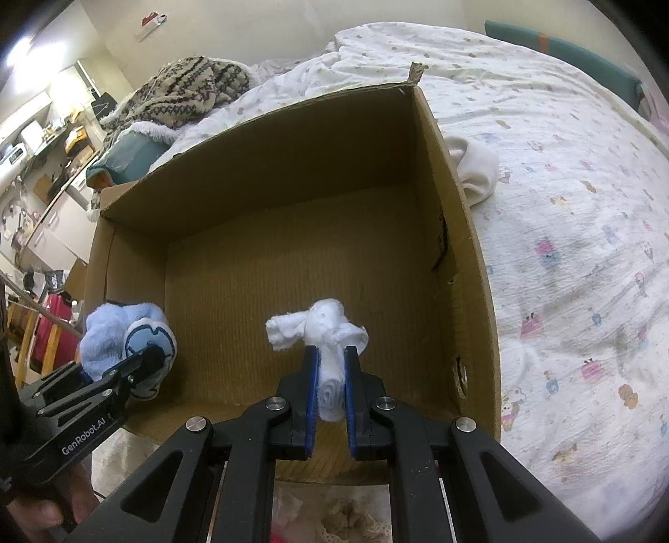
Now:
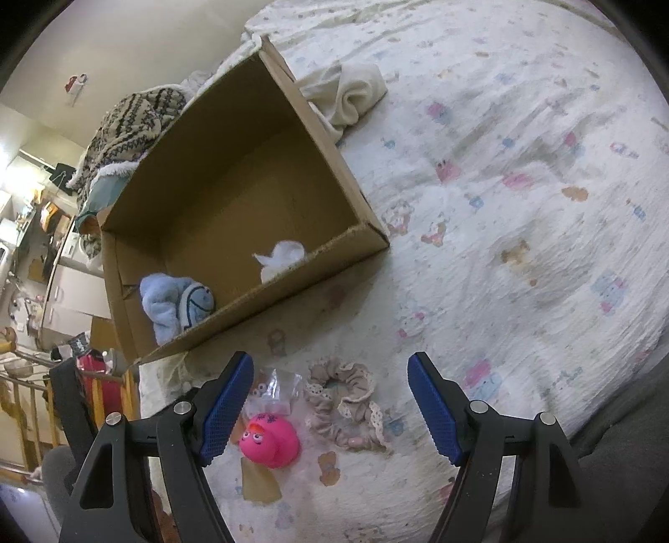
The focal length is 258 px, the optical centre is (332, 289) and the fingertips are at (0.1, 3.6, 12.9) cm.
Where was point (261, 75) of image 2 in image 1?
[395, 114]
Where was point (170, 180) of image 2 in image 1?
[212, 191]
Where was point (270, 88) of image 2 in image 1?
[395, 134]
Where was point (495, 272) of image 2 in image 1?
[543, 467]
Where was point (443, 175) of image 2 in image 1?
[526, 329]
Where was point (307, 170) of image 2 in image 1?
[394, 250]
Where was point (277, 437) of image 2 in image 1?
out of view
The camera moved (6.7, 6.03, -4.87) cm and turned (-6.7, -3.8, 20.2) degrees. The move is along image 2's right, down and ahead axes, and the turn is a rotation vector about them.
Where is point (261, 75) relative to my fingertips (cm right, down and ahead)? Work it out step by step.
Same point in image 1: (395, 114)
Lens distortion: too large to triangulate
Depth ≈ 15.6 cm
Right of the camera ≈ -6.0 cm
Down from the camera ≈ -18.2 cm
Offset = (right, down, depth) - fingertips = (-6.0, -18.2, 15.6) - (0.1, 3.6, 12.9) = (-6.1, -21.8, 2.7) cm
Would the fingertips close on that exact spot? no
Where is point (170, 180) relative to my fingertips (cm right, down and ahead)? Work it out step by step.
Same point in image 1: (212, 191)
Lens distortion: too large to triangulate
Depth ≈ 22.9 cm
Right of the camera ≈ -18.2 cm
Down from the camera ≈ -12.3 cm
Offset = (right, down, depth) - fingertips = (-18.2, -12.3, 22.9) - (0.1, 3.6, 12.9) = (-18.3, -15.9, 10.0) cm
Would the fingertips close on that exact spot? no
